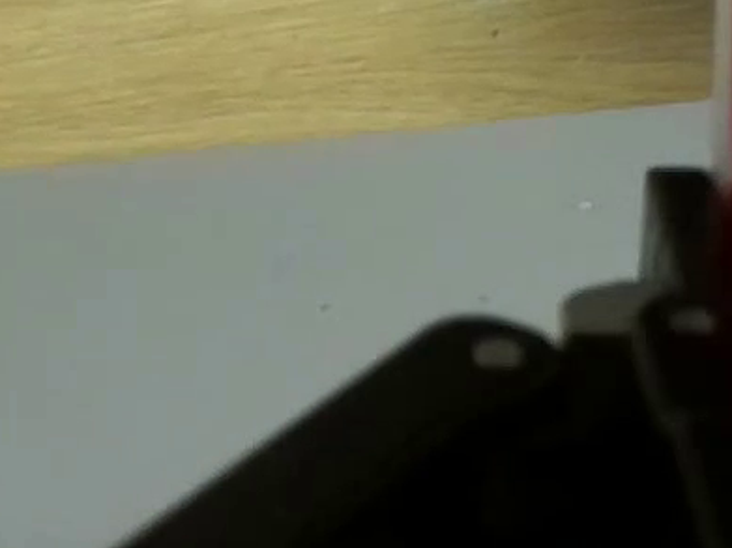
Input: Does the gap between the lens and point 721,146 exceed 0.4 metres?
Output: no
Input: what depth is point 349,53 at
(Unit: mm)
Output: 336 millimetres or so.
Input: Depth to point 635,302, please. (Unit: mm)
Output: It's 140 millimetres away.
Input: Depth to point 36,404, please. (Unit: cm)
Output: Its depth is about 77.4 centimetres.
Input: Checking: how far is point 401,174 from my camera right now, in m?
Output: Its depth is about 0.767 metres.
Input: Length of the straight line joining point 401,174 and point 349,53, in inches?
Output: I get 17.0 inches.
